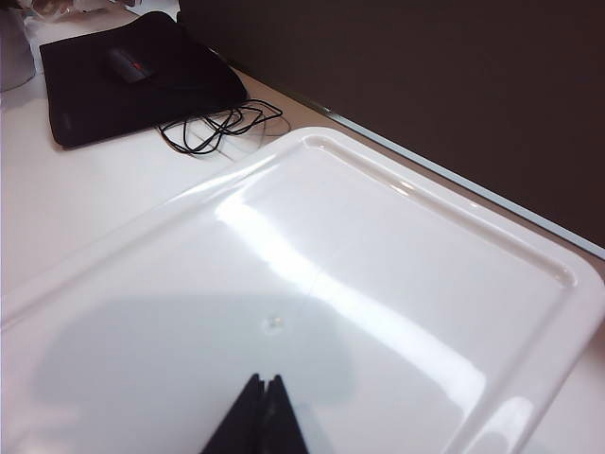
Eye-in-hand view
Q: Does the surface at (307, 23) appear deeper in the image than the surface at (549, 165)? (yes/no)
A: Yes.
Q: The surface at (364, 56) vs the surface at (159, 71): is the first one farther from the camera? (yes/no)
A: No.
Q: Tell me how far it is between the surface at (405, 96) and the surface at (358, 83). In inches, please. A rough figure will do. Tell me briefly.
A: Somewhere around 3 in.
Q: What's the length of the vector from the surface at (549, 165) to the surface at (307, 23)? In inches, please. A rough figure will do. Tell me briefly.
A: Somewhere around 14 in.
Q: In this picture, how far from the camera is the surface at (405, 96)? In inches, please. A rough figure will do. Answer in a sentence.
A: I'd say 20 in.
